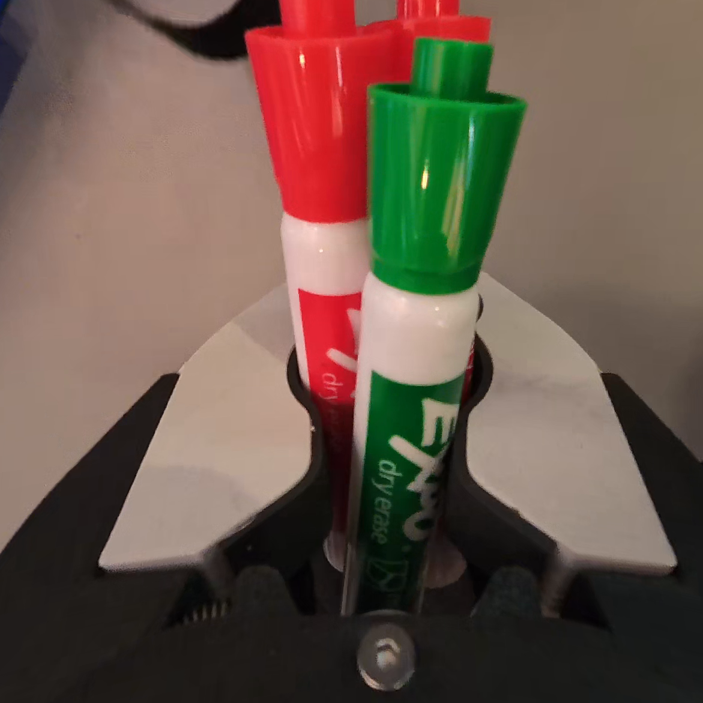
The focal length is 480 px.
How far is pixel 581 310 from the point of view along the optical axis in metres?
0.19

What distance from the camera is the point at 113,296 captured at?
237 mm

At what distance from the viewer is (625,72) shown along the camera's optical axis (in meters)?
0.16

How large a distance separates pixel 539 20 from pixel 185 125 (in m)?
0.14

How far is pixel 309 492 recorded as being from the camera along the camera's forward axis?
0.07 metres

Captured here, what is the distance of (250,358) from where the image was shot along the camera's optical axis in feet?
0.32

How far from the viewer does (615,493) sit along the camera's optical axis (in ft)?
0.22

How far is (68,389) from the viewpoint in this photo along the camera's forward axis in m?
0.26

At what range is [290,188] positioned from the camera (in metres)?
0.07

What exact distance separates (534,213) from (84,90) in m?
0.19

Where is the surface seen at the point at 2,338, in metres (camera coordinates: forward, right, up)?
(0.259, -0.173, 0.009)

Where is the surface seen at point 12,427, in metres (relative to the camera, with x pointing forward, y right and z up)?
(0.277, -0.179, -0.038)

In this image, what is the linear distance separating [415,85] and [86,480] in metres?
0.07

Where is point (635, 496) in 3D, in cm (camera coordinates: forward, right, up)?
(6.8, 4.1, -2.1)

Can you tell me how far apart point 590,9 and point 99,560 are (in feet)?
0.68

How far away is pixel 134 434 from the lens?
8.3cm
